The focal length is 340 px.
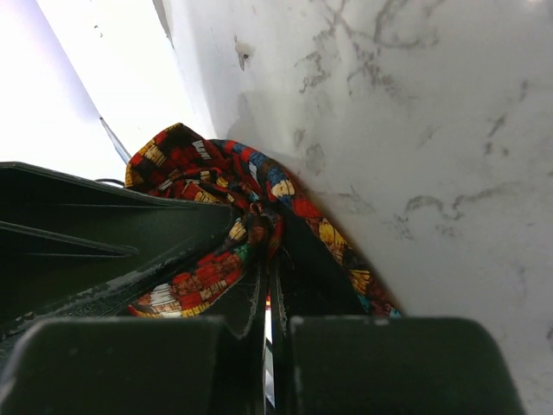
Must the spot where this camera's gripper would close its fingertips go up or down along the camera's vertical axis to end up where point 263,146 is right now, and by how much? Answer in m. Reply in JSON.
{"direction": "up", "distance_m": 0.041}

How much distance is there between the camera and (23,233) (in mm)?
102

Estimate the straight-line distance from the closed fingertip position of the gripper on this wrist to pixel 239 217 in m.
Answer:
0.032

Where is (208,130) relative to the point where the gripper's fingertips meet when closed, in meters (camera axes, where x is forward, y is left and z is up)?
(0.001, 0.027, 0.055)

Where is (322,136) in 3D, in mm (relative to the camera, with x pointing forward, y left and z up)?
(80, -11, 17)

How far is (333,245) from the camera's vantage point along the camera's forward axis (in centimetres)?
9.4

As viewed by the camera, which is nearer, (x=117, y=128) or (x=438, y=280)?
(x=438, y=280)

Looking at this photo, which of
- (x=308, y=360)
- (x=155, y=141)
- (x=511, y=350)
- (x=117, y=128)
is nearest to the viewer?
(x=308, y=360)

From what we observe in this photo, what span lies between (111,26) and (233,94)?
0.476 feet

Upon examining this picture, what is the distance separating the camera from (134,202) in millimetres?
121

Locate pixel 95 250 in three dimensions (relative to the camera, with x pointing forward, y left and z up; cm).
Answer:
(10.6, 5.7, -1.3)

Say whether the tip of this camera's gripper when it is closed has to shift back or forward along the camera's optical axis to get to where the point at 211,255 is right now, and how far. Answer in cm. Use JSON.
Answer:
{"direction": "back", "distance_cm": 3.4}

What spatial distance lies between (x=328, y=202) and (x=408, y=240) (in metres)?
0.026

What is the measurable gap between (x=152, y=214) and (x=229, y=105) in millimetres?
47

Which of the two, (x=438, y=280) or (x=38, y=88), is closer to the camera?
(x=438, y=280)

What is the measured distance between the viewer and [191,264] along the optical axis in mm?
113

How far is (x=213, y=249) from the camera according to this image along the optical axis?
0.117 m

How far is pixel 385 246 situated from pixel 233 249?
0.176ft

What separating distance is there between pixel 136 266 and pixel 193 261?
0.71 inches

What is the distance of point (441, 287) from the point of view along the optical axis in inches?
2.84

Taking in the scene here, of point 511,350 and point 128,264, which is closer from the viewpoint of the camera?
point 511,350

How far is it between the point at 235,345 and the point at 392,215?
0.155 feet

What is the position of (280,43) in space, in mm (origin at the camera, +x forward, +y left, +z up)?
(75, -1, 37)

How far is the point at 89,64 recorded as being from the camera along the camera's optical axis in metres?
0.393

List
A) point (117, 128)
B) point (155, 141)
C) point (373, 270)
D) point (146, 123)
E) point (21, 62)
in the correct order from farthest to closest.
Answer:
1. point (21, 62)
2. point (117, 128)
3. point (146, 123)
4. point (155, 141)
5. point (373, 270)

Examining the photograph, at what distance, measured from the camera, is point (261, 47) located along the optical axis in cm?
8.2

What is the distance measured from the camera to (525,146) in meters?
0.043
